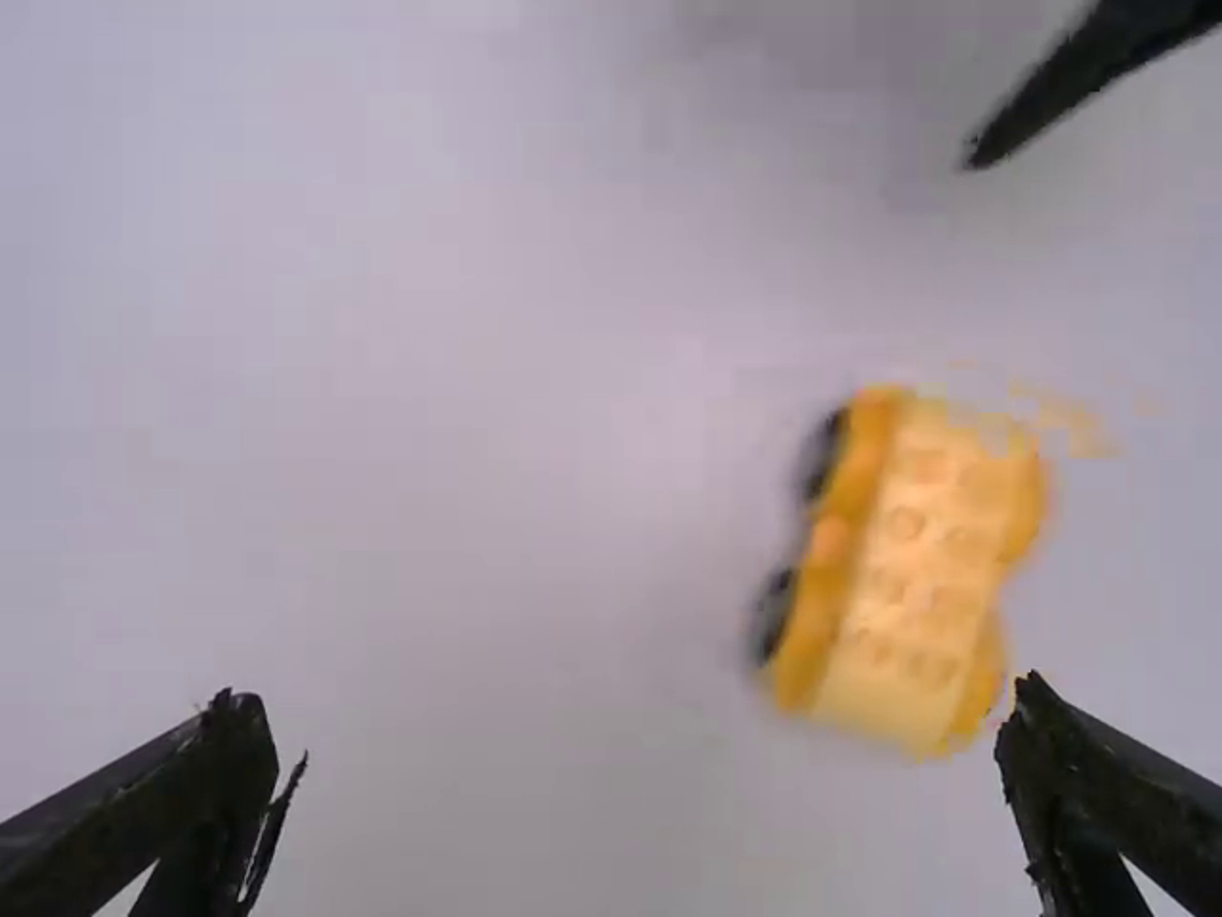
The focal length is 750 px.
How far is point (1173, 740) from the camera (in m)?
0.21
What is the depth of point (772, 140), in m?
0.24
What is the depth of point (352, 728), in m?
0.23
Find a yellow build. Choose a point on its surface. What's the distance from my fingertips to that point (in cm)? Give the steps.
Where the fingertips would meet: pixel (631, 736), depth: about 9.5 cm
Yellow build: pixel (884, 644), depth: about 18.4 cm
Ahead = object depth - fingertip depth = 18.4 - 9.5 = 8.9 cm
Right of the fingertips: about 6.3 cm
Down from the fingertips: about 1.0 cm
Straight-line distance = sqrt(ahead^2 + right^2 + down^2) = sqrt(8.9^2 + 6.3^2 + 1.0^2) = 10.9 cm
